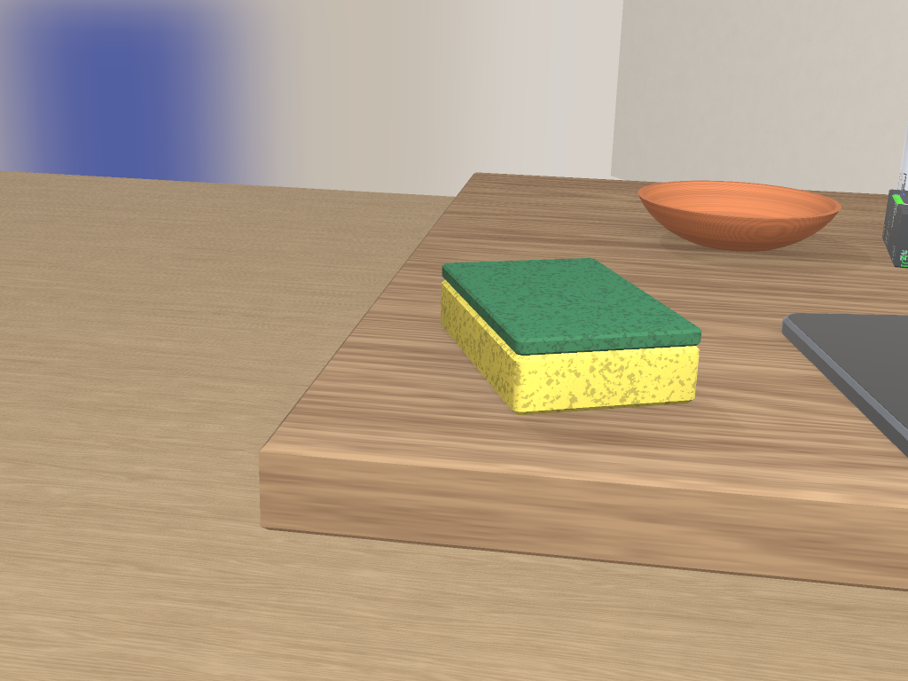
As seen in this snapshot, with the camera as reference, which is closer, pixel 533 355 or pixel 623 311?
pixel 533 355

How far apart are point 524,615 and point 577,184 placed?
3.715 ft

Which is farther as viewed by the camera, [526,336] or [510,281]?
[510,281]

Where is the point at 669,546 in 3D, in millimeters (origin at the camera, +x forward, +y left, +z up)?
(344, -66, -63)

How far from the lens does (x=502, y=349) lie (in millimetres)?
390

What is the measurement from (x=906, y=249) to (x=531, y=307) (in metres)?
0.284

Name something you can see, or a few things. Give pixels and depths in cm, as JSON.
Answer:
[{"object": "sponge", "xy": [568, 335], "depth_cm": 38.0}]

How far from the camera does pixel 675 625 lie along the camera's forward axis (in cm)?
178.7

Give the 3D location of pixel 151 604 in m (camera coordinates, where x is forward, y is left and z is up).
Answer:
(1.800, 0.481, -0.419)

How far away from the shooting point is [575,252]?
0.613m

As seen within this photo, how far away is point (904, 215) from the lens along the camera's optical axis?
0.593 meters

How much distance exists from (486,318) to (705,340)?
0.113 metres

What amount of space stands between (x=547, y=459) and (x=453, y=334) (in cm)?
11.5

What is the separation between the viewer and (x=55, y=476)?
2.234 meters

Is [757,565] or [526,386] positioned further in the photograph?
[526,386]

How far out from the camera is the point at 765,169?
4.736 meters

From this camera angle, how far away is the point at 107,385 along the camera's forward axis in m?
2.723

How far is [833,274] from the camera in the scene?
58.4cm
